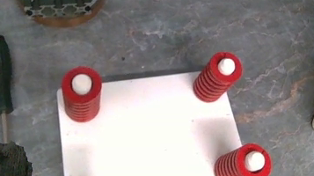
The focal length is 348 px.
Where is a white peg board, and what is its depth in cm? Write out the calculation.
Position in the image: (145, 149)
Endpoints: (62, 164), (238, 130)
Size in the image = √((238 - 62)² + (164 - 130)²) = 179 px
Real size ≈ 15.8 cm
Distance from the camera = focal length × real size / size in the image = 348 × 15.8 / 179 = 30.7 cm
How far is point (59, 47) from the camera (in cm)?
33.3
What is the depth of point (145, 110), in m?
0.32
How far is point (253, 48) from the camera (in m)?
0.40
